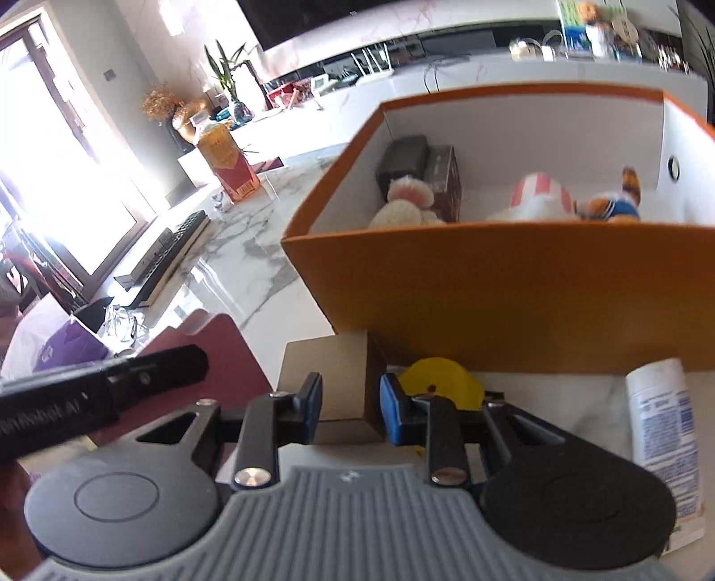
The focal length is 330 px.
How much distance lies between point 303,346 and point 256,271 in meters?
0.198

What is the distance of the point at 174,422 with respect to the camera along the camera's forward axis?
3.08 inches

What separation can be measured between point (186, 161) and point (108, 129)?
0.734 m

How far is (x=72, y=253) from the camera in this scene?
1.772 m

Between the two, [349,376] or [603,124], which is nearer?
[349,376]

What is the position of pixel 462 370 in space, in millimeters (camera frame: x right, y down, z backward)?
(65, 40, -189)

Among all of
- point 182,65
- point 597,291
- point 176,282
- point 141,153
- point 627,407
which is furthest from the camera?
point 141,153

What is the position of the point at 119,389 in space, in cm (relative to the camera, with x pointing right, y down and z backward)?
(-11.7, 4.3, -13.4)

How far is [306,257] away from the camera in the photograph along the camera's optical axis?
0.561ft

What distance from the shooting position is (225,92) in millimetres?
1720

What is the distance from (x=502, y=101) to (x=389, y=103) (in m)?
0.108

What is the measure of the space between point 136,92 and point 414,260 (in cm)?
293.2

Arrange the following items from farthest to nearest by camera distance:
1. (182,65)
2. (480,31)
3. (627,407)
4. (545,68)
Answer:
1. (182,65)
2. (480,31)
3. (545,68)
4. (627,407)

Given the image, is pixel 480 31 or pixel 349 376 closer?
pixel 349 376

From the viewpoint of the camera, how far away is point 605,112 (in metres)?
0.203

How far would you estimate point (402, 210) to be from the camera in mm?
197

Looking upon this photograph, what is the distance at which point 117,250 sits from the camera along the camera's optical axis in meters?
2.110

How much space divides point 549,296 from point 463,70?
5.137 ft

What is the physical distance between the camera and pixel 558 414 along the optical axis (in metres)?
0.165

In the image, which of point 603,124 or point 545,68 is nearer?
point 603,124

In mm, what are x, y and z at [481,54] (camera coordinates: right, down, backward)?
(669, -1283, -1291)

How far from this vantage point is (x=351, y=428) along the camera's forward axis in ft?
0.590

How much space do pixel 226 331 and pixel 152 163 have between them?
274.1cm
